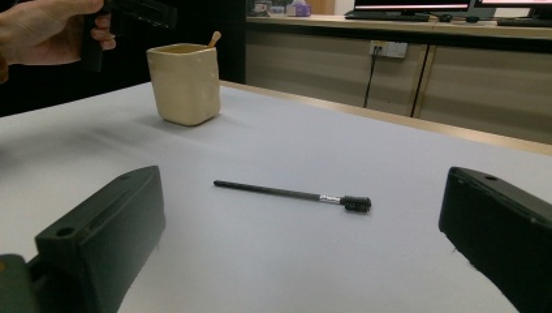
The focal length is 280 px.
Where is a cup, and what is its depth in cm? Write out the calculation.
Position in the image: (182, 64)
Endpoints: (154, 89), (217, 79)
Apparent size = sqrt((217 - 154)^2 + (89 - 79)^2) = 64 px
Actual size ≈ 9.6 cm
Depth = focal length * actual size / apparent size = 280 * 9.6 / 64 = 42.0 cm
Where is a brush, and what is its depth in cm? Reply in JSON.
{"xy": [357, 205], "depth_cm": 27.2}
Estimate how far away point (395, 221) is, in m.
0.259
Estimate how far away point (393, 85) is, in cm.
145.4
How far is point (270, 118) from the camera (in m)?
0.477
